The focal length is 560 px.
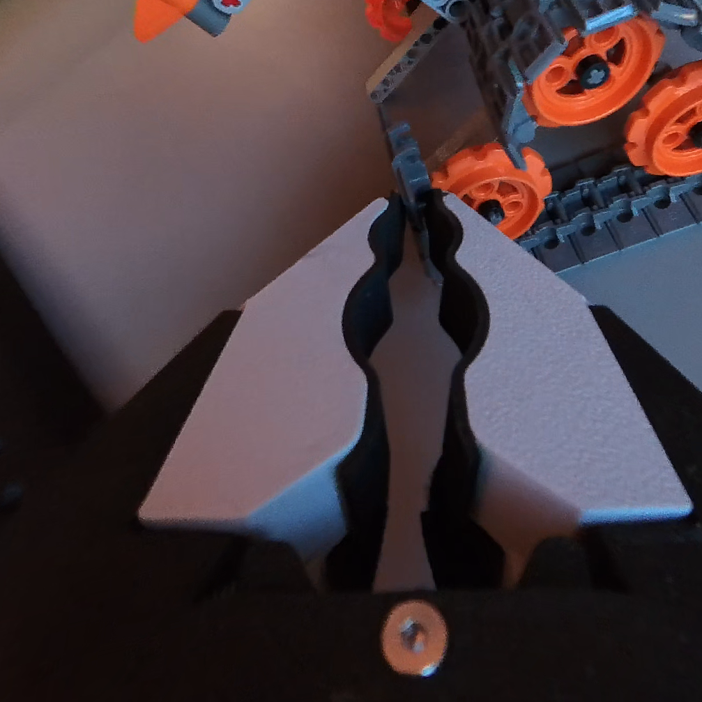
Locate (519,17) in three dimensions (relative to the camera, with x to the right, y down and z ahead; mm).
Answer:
(37, -74, 108)

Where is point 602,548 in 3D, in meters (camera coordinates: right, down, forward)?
(0.028, 0.021, 0.063)

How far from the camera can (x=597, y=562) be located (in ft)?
0.208

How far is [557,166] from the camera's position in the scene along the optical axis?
0.156 meters

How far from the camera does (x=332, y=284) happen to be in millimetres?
102

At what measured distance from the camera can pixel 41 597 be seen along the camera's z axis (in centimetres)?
6.7

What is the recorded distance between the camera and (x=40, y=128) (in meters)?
0.321

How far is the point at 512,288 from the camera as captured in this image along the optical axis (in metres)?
0.096

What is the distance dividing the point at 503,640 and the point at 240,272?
187 millimetres

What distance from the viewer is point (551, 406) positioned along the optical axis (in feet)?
0.253

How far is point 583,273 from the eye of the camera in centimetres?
16.4

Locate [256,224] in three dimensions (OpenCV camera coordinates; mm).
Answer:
(-36, -54, 229)

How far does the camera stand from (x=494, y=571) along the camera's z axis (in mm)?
152
